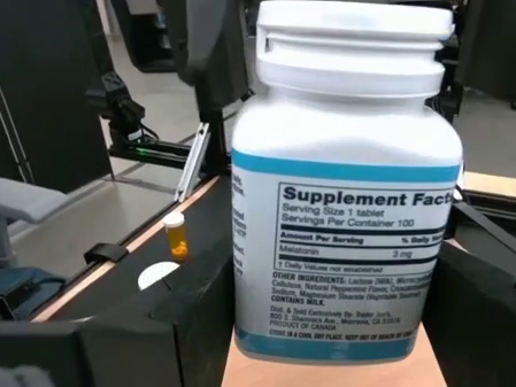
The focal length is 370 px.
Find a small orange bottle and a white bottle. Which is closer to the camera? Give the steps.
Small orange bottle: at (174, 219), depth ≈ 48.5 cm
White bottle: at (347, 152), depth ≈ 7.0 cm
Comparison: 7.0 < 48.5
Closer to the camera: white bottle
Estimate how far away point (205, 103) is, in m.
0.080
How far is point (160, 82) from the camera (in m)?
4.701
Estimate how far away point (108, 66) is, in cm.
78.9
